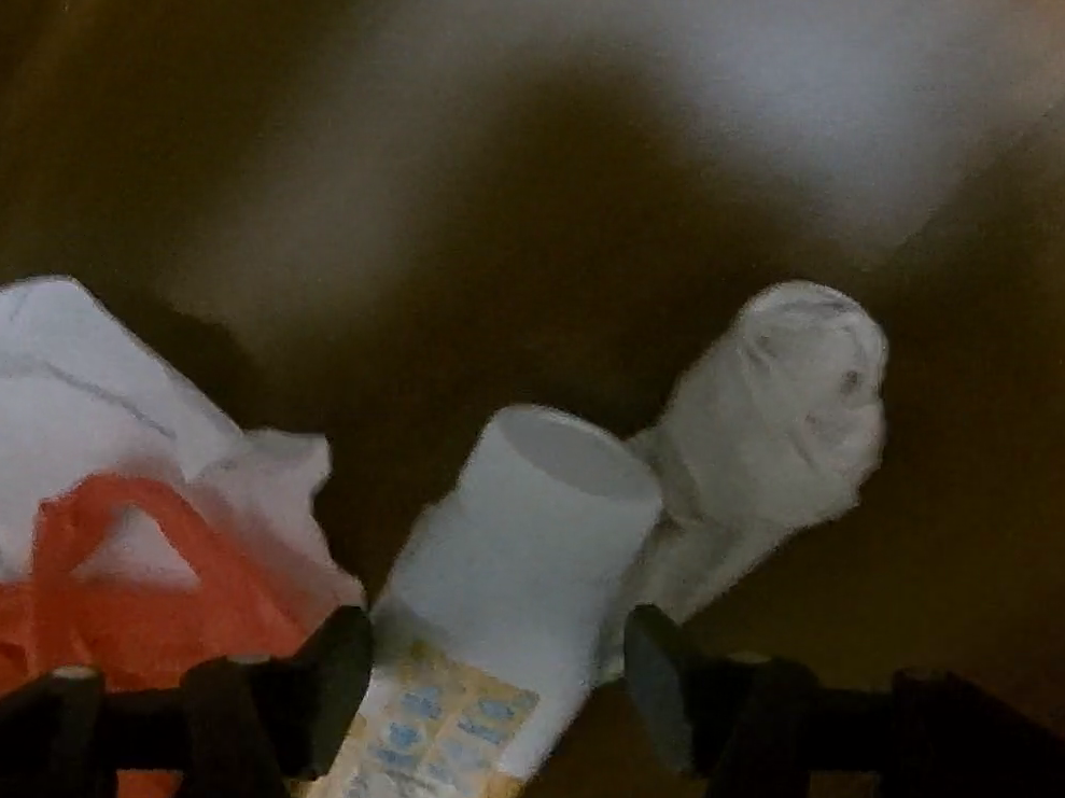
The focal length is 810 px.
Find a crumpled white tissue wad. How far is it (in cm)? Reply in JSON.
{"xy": [785, 438], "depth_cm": 15.2}
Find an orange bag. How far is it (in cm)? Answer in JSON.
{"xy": [107, 611], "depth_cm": 21.3}
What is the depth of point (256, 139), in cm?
16.8
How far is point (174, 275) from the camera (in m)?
0.184
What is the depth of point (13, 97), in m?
0.168
